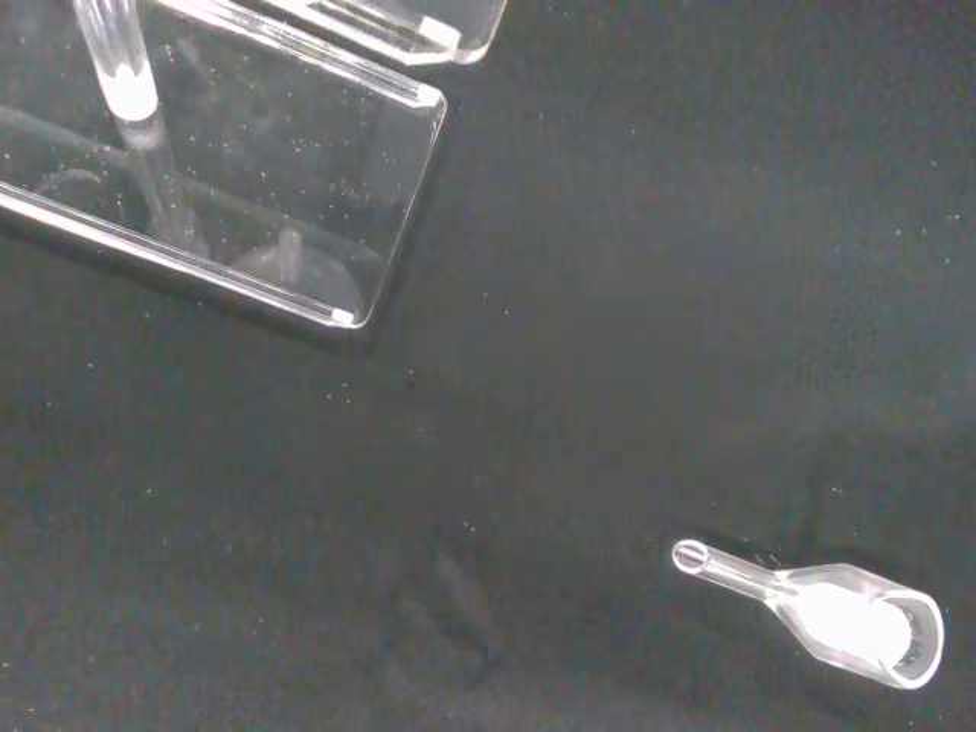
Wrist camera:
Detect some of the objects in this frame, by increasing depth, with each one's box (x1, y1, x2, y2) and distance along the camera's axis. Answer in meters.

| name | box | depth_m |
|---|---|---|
| clear plastic box | [0, 0, 447, 329] | 0.326 |
| clear glass funnel | [673, 540, 944, 689] | 0.333 |

